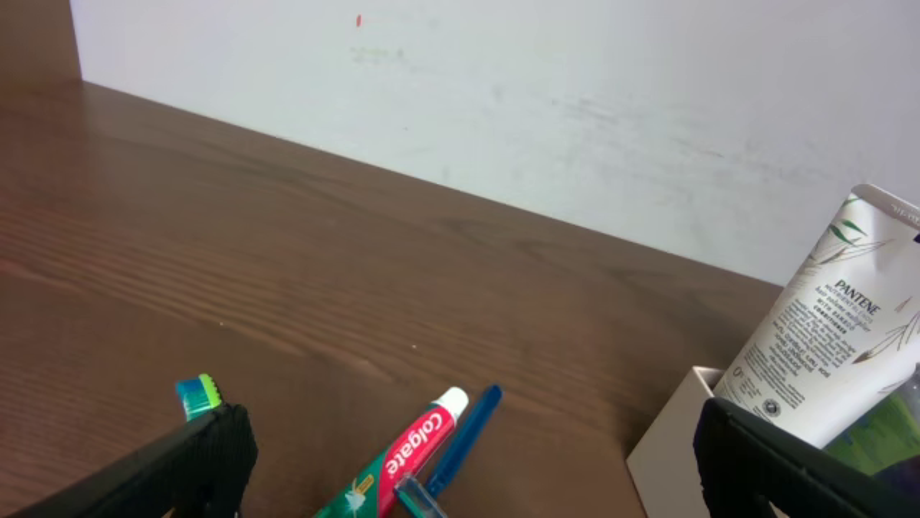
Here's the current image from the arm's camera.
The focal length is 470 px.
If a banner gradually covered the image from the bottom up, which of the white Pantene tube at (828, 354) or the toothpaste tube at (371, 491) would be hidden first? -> the toothpaste tube
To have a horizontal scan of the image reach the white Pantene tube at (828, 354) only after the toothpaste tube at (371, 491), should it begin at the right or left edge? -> left
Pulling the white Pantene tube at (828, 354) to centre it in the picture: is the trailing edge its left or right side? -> right
